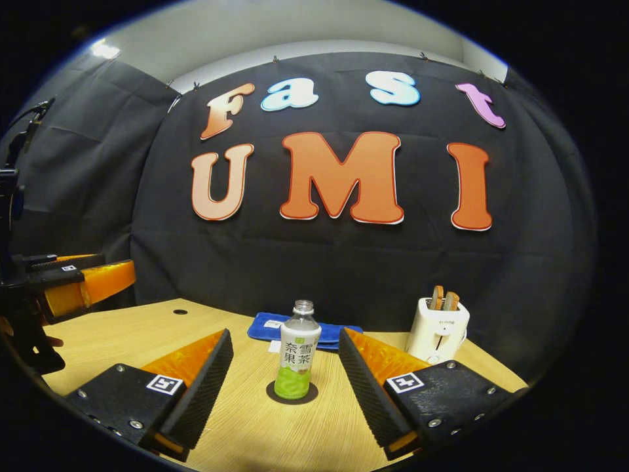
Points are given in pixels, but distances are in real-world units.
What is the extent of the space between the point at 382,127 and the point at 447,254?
0.444 m

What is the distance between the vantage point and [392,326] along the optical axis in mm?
521

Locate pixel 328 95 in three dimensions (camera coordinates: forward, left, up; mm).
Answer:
(596, -76, 571)

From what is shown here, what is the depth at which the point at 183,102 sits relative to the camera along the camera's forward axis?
85.3 centimetres

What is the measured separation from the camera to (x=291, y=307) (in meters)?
0.587

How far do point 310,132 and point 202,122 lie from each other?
0.575 m

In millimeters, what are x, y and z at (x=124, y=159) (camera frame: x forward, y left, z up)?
(661, 928, 462)

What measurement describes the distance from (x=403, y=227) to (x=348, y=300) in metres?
0.263

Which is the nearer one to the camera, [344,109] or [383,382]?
[383,382]

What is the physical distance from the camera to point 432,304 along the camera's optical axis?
1.378 feet

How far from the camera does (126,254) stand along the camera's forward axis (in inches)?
26.33

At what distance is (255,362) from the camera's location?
1.139ft

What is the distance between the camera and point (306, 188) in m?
0.572

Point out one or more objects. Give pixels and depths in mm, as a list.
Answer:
- dark coaster (273, 394): 245 mm

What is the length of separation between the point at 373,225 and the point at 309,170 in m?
0.249

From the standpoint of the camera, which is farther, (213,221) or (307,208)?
(213,221)

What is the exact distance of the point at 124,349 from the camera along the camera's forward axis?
241mm

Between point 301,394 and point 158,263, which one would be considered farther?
point 158,263
